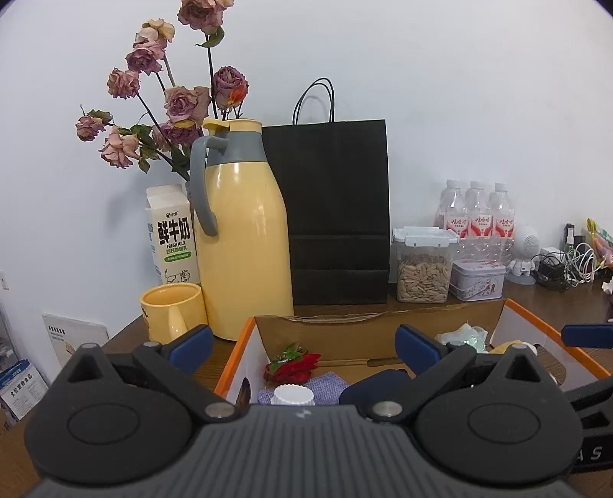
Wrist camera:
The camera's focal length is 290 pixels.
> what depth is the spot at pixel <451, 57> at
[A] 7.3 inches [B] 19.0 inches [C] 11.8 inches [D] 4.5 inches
B
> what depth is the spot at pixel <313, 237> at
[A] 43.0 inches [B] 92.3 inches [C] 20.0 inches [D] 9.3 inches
C
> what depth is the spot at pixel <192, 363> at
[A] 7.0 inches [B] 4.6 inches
B
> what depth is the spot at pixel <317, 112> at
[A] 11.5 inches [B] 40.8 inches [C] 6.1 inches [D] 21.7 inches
D
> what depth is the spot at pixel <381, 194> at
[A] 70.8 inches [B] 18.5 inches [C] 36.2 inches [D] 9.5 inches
B
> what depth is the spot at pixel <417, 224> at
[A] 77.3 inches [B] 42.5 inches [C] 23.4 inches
C
